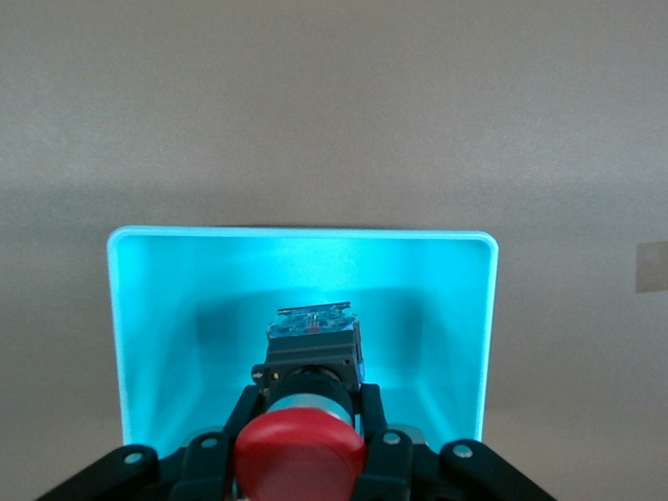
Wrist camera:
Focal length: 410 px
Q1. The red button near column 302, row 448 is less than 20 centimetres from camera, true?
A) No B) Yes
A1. B) Yes

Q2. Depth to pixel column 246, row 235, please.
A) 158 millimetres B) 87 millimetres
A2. A) 158 millimetres

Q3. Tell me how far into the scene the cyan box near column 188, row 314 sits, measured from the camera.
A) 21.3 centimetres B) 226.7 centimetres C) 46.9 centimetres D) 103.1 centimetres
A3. A) 21.3 centimetres

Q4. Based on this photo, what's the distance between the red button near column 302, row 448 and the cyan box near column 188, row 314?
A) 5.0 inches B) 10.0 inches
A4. A) 5.0 inches

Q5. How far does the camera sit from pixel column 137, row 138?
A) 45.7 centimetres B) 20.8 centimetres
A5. B) 20.8 centimetres

